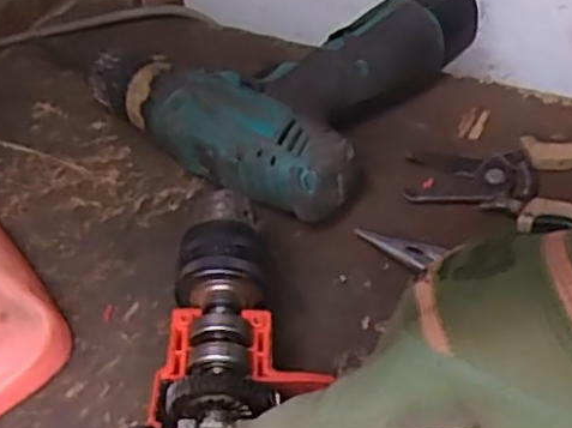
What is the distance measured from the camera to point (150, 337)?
38.8 cm

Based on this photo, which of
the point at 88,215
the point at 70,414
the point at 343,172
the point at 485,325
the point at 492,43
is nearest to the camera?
the point at 485,325

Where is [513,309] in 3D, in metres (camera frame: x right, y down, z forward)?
(0.069, 0.029, 0.232)

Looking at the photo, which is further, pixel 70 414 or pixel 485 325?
pixel 70 414

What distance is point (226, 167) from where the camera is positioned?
1.359 feet

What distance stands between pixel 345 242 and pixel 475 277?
0.168 meters

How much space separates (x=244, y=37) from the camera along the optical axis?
561 millimetres

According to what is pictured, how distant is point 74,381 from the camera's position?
1.223 feet

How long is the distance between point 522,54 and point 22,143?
13.47 inches

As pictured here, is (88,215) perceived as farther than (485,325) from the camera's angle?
Yes

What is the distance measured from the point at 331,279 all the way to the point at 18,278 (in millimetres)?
156

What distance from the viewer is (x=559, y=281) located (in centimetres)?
23.5

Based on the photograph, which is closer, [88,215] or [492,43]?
[88,215]

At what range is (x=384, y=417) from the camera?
23.8cm

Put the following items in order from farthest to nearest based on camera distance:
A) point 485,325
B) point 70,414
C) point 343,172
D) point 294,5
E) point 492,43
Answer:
point 294,5
point 492,43
point 343,172
point 70,414
point 485,325

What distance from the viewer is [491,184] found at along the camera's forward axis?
425 millimetres

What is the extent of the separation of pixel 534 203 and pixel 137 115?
0.762 ft

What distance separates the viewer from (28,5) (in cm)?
75.2

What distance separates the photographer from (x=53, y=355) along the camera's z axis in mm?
367

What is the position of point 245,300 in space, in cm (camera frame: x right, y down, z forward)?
(-1.8, 3.8, 34.4)

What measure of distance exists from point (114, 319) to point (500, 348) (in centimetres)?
22.7

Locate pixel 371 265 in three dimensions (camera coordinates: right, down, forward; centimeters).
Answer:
(4.5, 2.7, 40.6)

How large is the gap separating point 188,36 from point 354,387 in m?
0.381
